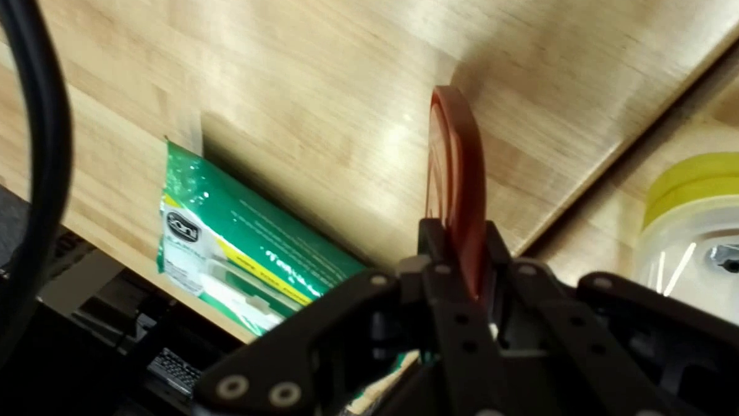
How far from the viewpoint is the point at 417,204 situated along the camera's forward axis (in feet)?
0.984

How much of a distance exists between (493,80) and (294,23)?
118 millimetres

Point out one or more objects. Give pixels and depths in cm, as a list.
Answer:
- green wipes packet (249,241): 32.8 cm
- lid (467,167): 14.7 cm

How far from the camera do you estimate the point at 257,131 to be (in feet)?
1.063

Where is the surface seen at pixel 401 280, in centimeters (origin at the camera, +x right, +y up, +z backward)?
(0.9, -2.1, -12.9)

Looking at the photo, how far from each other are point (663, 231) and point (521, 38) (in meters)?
0.107

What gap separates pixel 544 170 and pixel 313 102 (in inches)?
5.73

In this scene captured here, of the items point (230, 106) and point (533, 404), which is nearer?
point (533, 404)

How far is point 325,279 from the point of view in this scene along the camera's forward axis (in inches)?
12.69

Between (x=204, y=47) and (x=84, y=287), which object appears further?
(x=84, y=287)

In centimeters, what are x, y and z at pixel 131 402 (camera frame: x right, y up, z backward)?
(-62.9, -51.6, -122.1)

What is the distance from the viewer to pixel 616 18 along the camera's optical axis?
7.60 inches

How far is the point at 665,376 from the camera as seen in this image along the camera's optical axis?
104 mm

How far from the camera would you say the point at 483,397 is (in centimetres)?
7.4

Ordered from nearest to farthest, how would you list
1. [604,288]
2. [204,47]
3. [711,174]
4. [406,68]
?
1. [604,288]
2. [711,174]
3. [406,68]
4. [204,47]

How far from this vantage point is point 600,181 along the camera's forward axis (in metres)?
0.239

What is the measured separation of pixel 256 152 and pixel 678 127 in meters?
0.262

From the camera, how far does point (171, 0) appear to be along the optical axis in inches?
11.41
